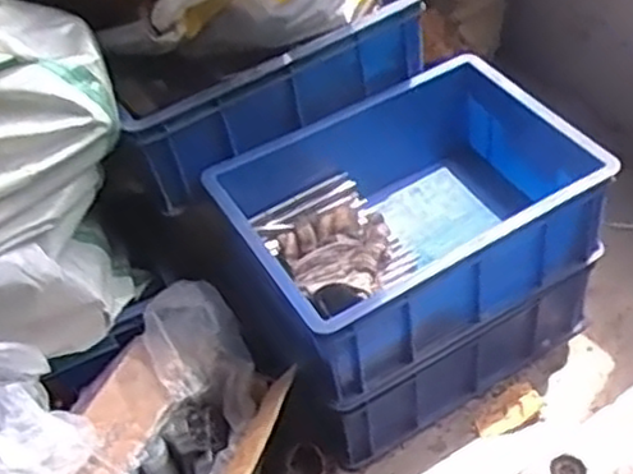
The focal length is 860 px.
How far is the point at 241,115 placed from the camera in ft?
3.340

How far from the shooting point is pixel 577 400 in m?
1.070

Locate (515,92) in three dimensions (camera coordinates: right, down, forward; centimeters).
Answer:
(26.7, -19.3, 113.5)

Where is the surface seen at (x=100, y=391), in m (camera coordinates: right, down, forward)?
(-0.255, 0.184, 1.040)

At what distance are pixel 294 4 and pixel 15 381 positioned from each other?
1.722ft

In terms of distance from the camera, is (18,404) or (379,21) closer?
(18,404)

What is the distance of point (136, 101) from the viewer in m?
1.046

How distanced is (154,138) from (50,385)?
340mm

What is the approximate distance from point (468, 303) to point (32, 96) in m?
0.507

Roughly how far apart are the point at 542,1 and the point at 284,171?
61.1 centimetres

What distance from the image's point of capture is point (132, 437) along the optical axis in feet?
3.206

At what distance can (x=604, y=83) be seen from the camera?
134.5cm

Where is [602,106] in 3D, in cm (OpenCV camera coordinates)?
(46.8, -21.4, 137.6)

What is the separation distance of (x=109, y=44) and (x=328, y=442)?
533mm

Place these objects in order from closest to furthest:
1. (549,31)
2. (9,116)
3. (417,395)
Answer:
(9,116) < (417,395) < (549,31)

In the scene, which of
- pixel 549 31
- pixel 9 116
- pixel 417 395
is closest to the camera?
pixel 9 116

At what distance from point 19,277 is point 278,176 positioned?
1.064 ft

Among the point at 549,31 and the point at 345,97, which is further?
the point at 549,31

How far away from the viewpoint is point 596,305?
117.8cm

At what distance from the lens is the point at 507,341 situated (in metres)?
1.052

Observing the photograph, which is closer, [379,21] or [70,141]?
[70,141]

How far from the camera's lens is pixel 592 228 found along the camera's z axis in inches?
38.77

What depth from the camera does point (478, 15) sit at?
1.364 metres
